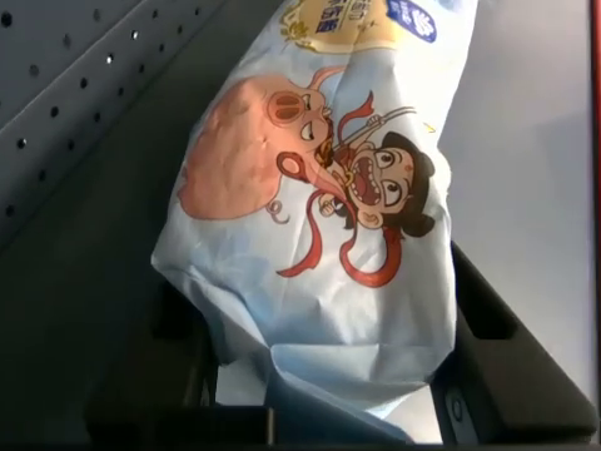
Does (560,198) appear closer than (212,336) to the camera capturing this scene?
No

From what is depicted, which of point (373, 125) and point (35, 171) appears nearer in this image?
point (373, 125)

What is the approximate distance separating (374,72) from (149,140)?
18.9cm

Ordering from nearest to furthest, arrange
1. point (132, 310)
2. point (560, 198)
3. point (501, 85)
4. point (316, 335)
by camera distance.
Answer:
point (316, 335) < point (132, 310) < point (560, 198) < point (501, 85)

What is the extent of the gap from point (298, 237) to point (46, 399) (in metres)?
0.16

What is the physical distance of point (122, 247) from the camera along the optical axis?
21.6 centimetres

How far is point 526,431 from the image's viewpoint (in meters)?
0.07

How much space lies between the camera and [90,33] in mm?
220

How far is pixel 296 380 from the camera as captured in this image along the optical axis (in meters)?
0.08

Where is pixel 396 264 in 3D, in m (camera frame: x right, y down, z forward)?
(0.019, 0.008, 0.083)

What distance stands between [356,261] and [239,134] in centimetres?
4.1

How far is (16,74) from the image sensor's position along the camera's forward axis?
186 millimetres

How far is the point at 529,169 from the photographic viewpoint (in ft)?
0.85

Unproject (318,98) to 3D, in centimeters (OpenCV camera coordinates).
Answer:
(0.4, -3.2, 10.4)

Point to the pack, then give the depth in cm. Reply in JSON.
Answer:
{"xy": [322, 188], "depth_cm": 9.0}

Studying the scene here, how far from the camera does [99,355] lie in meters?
0.19

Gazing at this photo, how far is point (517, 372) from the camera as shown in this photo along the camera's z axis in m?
0.07

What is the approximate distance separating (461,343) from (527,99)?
278mm
